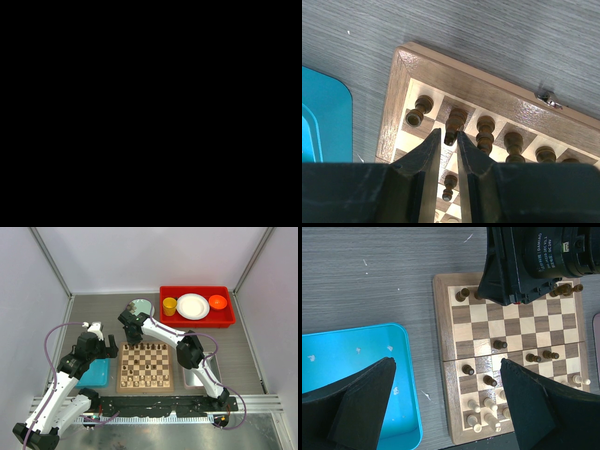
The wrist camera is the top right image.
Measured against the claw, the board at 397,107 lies left.
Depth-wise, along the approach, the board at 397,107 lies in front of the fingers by 0.04 m.
